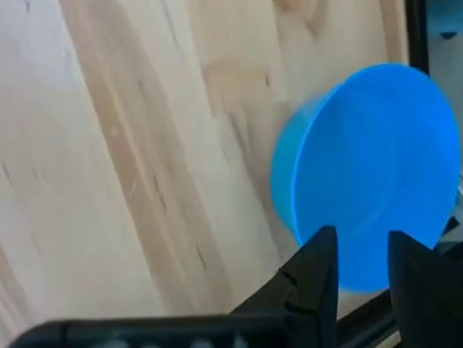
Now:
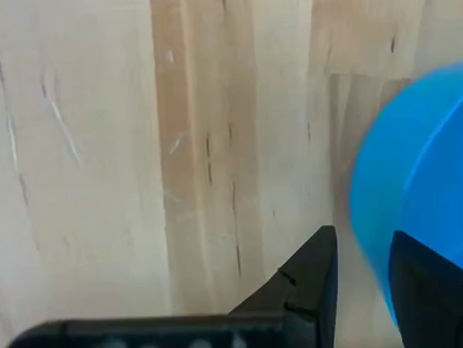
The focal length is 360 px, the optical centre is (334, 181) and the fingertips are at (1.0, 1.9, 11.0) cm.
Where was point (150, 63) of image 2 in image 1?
[101, 138]
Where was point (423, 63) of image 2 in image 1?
[295, 88]
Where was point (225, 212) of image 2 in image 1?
[181, 225]
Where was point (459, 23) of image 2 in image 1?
[312, 55]
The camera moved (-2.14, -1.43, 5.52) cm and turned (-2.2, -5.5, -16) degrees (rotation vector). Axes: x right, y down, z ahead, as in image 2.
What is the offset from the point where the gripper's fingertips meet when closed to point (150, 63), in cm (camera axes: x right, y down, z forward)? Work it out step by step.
Same point in image 1: (101, 138)
Lens distortion: small, but the shift is too small to rely on once the turn is undone
Depth ≈ 9.7 cm
Right of the camera = (x - centre x) · depth / focal length = (150 - 334) · 9.7 / 360 = -5.0 cm
Down from the camera = (y - centre y) · depth / focal length = (63 - 181) · 9.7 / 360 = -3.2 cm
Offset = (right, down, depth) - fingertips = (-5.0, -3.2, 9.7) - (1.0, 1.9, 11.0) = (-6.0, -5.1, -1.3) cm
Between the fingers? no
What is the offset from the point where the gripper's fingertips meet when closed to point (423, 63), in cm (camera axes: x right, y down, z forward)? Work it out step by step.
Same point in image 1: (295, 88)
Lens distortion: small
Corrected for the turn = (295, 88) rotated by (2.2, 5.5, 16) degrees = (358, 71)
Parallax in x = 358 - 423 = -65 px
Pixels from centre = 358 - 334 = 24 px
Depth = (focal length · move right - pixels from centre · move ahead) / parallax = (360 · (-2.14) - 24 · 5.52) / (-65) = (-770.4 - 132.48) / (-65) = -902.88 / (-65) = 13.9 cm
Right of the camera = (x - centre x) · depth / focal length = (423 - 334) · 13.9 / 360 = 3.4 cm
Down from the camera = (y - centre y) · depth / focal length = (63 - 181) · 13.9 / 360 = -4.6 cm
Offset = (right, down, depth) - fingertips = (3.4, -4.6, 13.9) - (1.0, 1.9, 11.0) = (2.4, -6.5, 2.9) cm
Between the fingers? no
